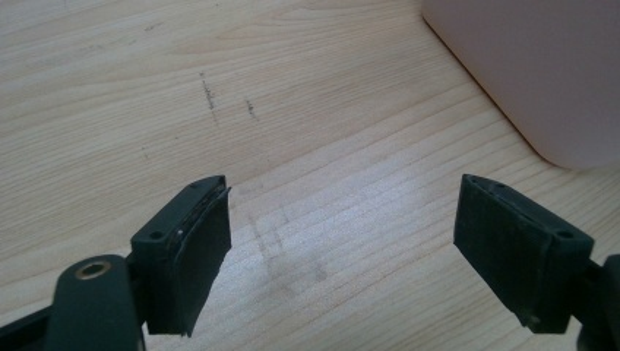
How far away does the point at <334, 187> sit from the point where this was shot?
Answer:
Around 17 centimeters
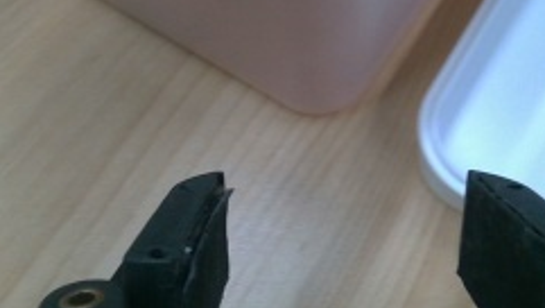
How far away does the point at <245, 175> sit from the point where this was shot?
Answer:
Around 19 centimeters
